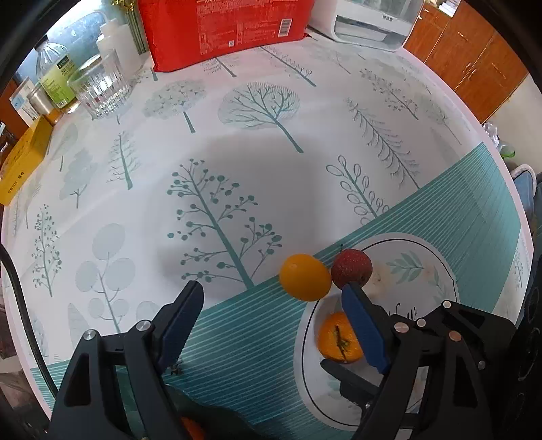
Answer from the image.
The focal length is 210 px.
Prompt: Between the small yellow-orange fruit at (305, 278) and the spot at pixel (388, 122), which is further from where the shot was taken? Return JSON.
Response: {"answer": "spot at pixel (388, 122)"}

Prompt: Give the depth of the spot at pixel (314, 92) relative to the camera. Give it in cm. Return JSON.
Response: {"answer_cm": 22.0}

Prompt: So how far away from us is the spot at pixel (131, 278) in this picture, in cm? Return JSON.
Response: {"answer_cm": 14.6}

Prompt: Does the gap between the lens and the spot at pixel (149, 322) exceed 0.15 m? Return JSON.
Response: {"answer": false}

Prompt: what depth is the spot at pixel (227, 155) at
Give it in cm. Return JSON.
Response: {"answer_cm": 18.3}

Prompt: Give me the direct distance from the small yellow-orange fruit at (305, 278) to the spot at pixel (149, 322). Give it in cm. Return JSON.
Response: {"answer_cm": 9.5}

